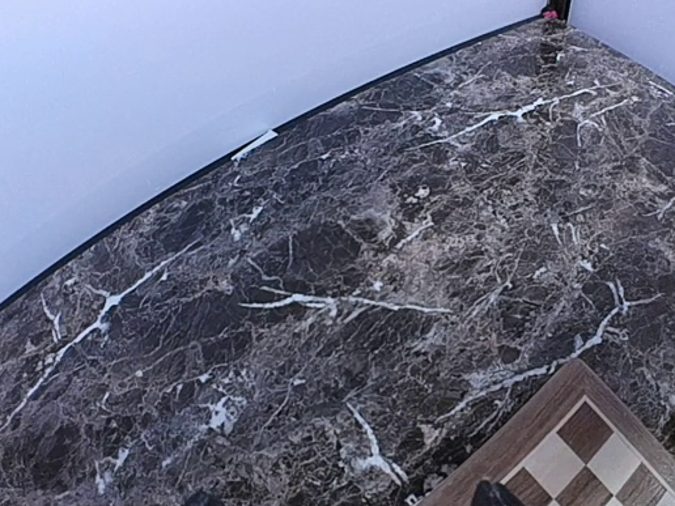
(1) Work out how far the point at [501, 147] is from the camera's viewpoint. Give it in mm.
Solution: 441 mm
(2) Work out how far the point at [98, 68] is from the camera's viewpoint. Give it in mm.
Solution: 351 mm
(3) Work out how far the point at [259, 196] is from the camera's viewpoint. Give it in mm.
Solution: 434 mm
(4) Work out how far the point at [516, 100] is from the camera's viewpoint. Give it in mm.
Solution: 486 mm
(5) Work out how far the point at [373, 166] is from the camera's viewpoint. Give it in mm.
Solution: 440 mm
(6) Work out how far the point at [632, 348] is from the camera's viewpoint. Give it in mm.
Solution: 298 mm
